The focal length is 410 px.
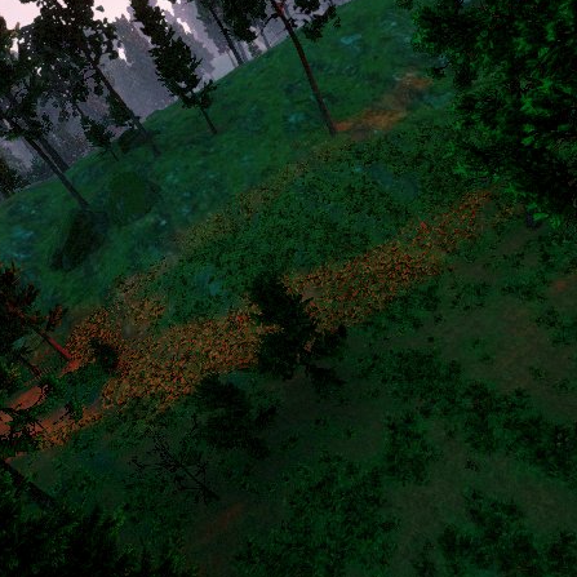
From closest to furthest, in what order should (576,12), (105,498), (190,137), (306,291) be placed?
(576,12) < (105,498) < (306,291) < (190,137)

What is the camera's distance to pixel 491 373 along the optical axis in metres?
21.2

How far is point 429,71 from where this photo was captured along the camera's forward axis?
19053 mm

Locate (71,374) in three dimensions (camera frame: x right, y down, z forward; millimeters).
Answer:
(-16544, 6481, 32235)

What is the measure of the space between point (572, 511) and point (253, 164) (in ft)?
117

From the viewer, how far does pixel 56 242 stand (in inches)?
1611

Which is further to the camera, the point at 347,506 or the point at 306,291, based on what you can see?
the point at 306,291

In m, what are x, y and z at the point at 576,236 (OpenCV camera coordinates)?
(16.27, -2.98, 23.14)

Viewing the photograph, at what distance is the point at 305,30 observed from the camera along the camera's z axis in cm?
3218

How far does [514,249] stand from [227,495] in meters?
21.4

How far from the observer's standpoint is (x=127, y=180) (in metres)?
42.0

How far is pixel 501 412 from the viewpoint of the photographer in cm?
1965

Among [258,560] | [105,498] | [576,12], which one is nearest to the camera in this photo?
[576,12]

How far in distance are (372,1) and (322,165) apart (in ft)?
95.6

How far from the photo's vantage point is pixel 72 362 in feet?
111

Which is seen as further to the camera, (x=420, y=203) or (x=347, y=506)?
(x=420, y=203)

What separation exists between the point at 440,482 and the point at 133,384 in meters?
21.0

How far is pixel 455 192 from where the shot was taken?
2969cm

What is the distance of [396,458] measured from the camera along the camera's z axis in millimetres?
19953

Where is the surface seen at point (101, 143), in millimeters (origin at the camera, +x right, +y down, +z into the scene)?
(-23477, -18237, 50513)

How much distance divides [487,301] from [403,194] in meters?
11.9

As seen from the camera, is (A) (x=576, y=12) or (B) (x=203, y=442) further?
(B) (x=203, y=442)

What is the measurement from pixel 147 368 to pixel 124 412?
3427 mm
